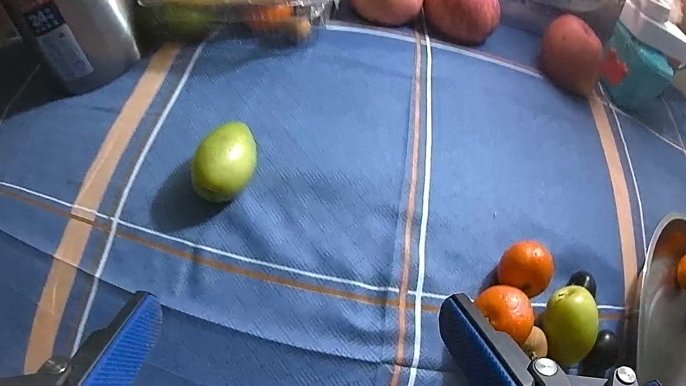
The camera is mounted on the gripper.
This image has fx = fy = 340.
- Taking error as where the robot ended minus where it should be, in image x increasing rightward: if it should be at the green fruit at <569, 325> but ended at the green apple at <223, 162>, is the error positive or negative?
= negative
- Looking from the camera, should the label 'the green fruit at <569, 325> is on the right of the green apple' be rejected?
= no
